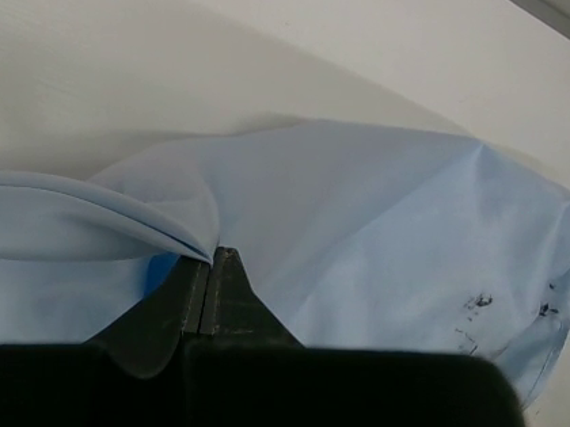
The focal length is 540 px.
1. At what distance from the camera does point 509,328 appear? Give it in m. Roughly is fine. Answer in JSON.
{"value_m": 0.48}
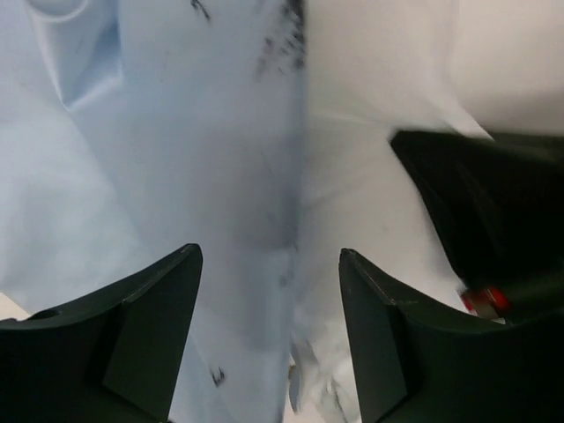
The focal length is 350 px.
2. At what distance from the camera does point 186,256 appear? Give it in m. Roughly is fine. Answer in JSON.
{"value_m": 0.13}
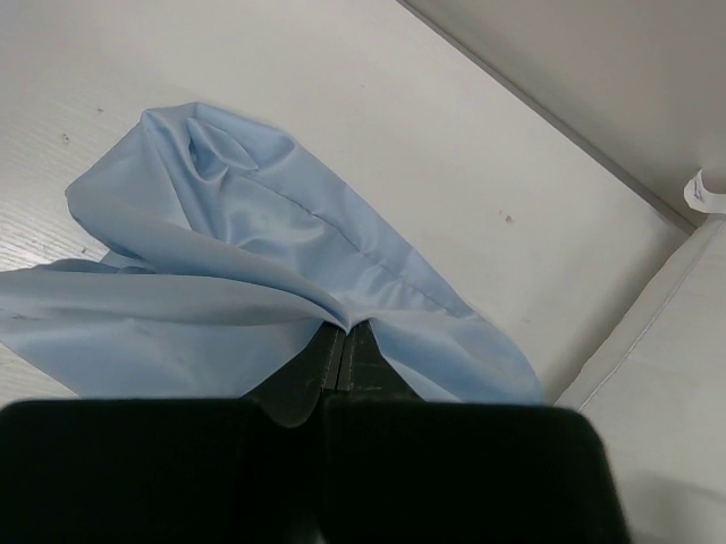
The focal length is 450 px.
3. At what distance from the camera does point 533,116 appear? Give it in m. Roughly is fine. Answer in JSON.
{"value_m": 0.55}
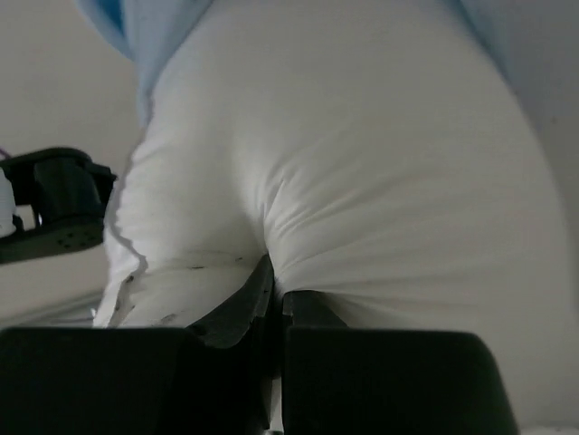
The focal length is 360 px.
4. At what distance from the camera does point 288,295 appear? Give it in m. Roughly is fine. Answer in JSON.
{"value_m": 0.10}
